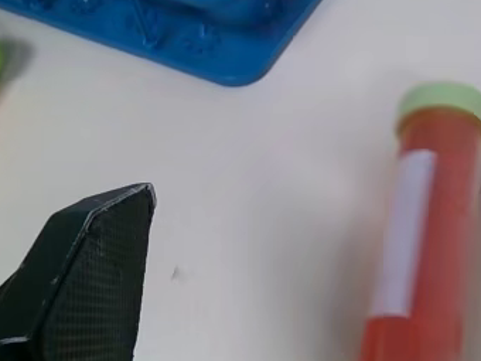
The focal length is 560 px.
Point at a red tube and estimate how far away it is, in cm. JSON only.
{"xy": [410, 357], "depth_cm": 15.2}
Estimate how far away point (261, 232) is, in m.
0.203
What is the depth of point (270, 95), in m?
0.240
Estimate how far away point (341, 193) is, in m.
0.209
